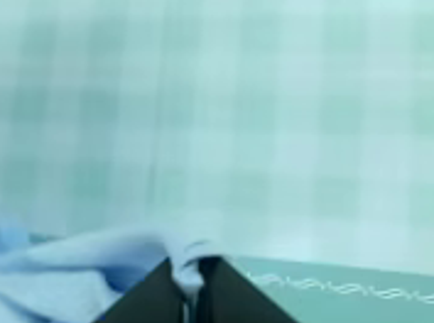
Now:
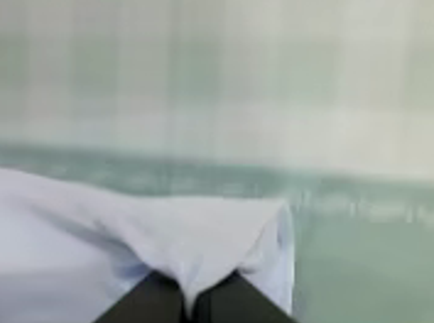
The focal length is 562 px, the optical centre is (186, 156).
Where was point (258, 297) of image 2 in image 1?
on the gripper
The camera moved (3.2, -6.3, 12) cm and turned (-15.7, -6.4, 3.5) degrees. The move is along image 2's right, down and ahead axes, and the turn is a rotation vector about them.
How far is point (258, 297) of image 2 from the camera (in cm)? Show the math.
Same point in image 1: it moves with the camera, so can't triangulate
Depth ≈ 15.1 cm
